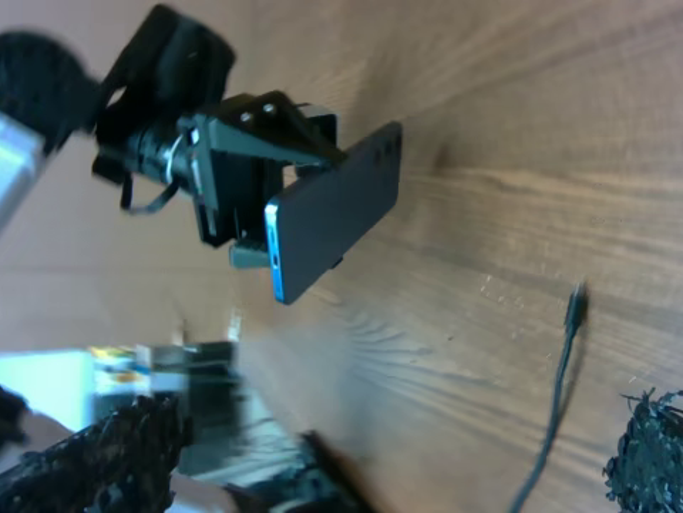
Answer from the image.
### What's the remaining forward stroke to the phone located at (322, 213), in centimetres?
20.7 centimetres

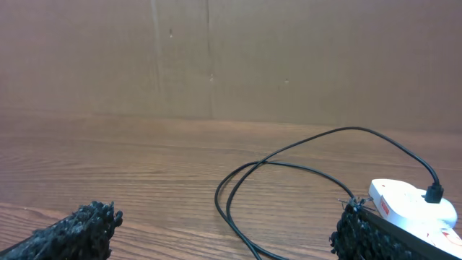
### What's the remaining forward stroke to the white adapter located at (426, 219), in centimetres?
12.1 centimetres

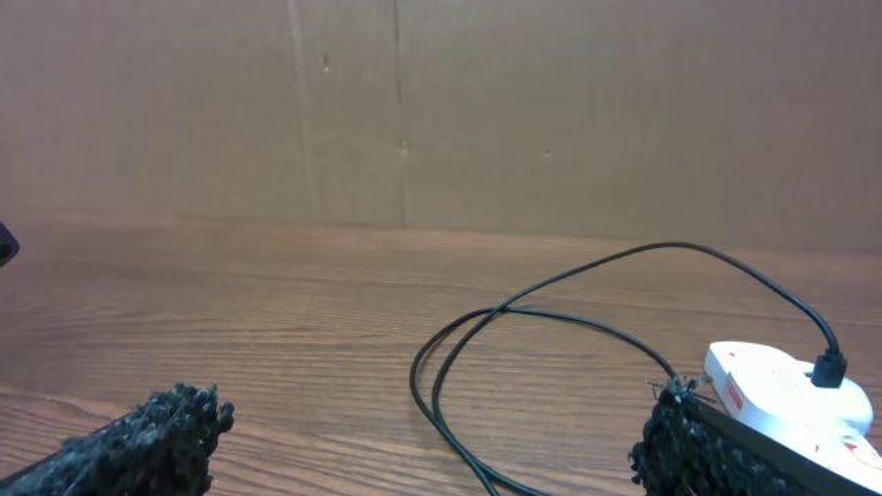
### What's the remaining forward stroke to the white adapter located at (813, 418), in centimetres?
12.1 centimetres

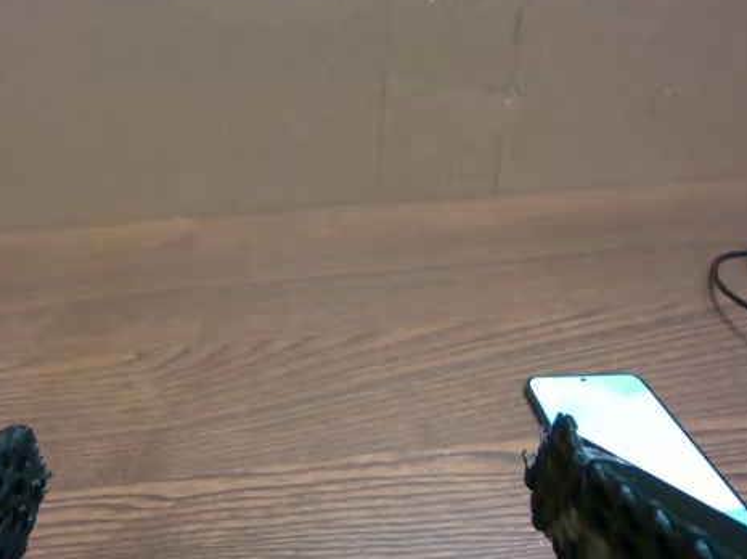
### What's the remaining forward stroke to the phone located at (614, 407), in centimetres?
17.8 centimetres

